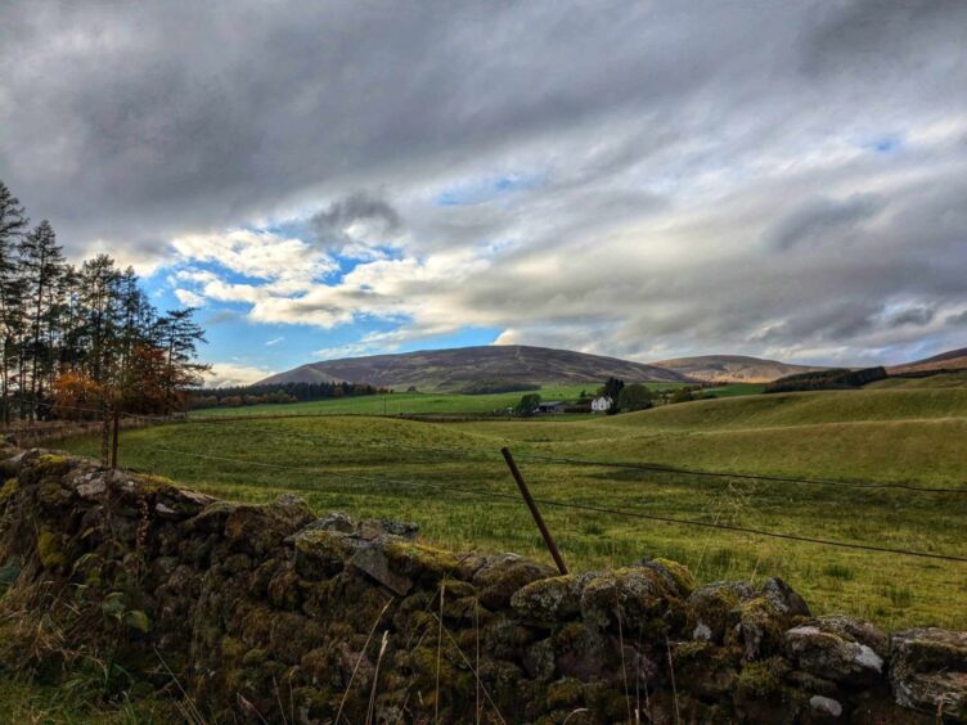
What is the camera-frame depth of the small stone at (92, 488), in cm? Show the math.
Opposite edges: (77, 491), (105, 482)
True span across the view ~ 36.3 cm
Span in the image = sqrt((105 - 77)**2 + (491 - 482)**2) = 29 px
Focal length ~ 540 px
Depth = focal length * true span / span in the image = 540 * 36.3 / 29 = 675.9 cm
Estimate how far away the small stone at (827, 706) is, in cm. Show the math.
Opposite edges: (808, 701), (843, 710)
True span across the view ~ 18.6 cm
Span in the image = sqrt((843 - 808)**2 + (710 - 701)**2) = 36 px
Depth = focal length * true span / span in the image = 540 * 18.6 / 36 = 279.0 cm
